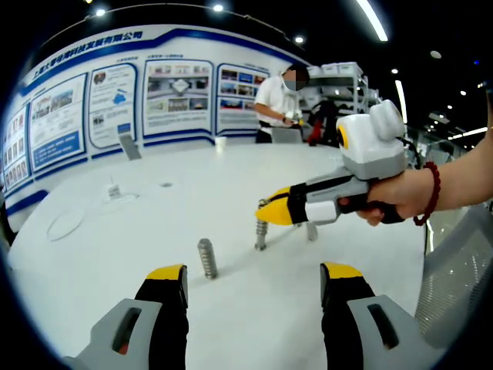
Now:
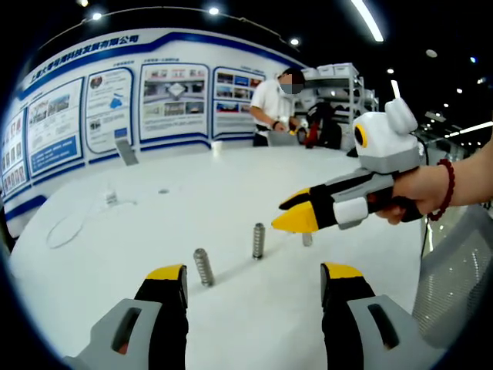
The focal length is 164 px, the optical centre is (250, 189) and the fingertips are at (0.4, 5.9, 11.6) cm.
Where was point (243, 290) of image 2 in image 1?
[246, 283]
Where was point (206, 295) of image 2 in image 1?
[209, 288]
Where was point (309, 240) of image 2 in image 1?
[314, 235]
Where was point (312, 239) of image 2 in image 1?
[317, 234]
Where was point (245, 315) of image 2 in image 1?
[247, 310]
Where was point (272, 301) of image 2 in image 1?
[273, 297]
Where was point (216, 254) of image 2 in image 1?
[219, 247]
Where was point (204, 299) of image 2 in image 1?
[206, 292]
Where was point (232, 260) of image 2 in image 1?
[235, 253]
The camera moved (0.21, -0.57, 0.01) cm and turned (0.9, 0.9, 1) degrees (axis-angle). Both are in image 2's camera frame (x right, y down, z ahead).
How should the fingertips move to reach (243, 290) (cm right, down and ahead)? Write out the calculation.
Match in image 1: (246, 283)
Lens distortion: too large to triangulate
Depth ≈ 17.2 cm
Right of the camera ≈ -0.9 cm
Down from the camera ≈ 12.3 cm
Offset = (right, down, depth) - fingertips = (-0.9, 12.3, 17.2) - (0.4, 5.9, 11.6) = (-1.3, 6.4, 5.6) cm
Between the fingers? no
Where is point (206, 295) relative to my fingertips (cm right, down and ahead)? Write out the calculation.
Match in image 1: (209, 288)
Lens distortion: too large to triangulate
Depth ≈ 16.0 cm
Right of the camera ≈ -5.3 cm
Down from the camera ≈ 12.7 cm
Offset = (right, down, depth) - fingertips = (-5.3, 12.7, 16.0) - (0.4, 5.9, 11.6) = (-5.7, 6.8, 4.4) cm
Between the fingers? no
